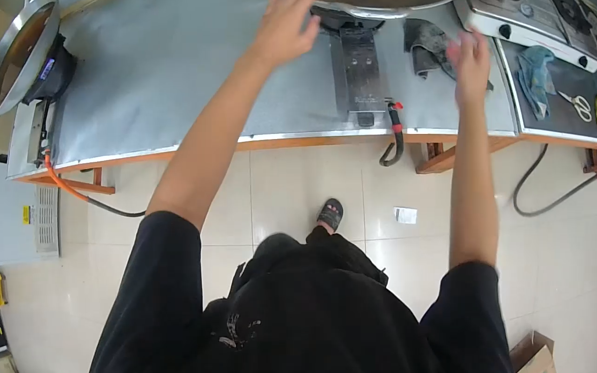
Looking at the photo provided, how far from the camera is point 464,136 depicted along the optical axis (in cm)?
40.1

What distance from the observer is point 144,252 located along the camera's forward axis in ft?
0.864

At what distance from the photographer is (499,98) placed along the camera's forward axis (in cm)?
63.4

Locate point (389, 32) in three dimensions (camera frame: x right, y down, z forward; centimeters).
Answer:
(26.0, -44.4, 70.9)

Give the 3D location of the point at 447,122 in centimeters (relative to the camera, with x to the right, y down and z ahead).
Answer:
(39.5, -17.4, 67.8)

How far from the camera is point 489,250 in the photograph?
361mm

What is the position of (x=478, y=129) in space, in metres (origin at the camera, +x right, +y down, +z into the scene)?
(0.282, -0.093, 0.382)

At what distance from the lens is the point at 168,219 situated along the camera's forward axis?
0.301 meters

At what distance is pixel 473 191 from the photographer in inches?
14.79

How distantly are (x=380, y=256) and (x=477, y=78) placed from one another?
1255 millimetres

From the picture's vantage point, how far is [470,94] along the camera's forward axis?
15.28 inches

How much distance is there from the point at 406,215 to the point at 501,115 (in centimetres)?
87.8

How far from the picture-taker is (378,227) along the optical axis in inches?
56.98

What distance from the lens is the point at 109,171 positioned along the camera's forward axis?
64.36 inches
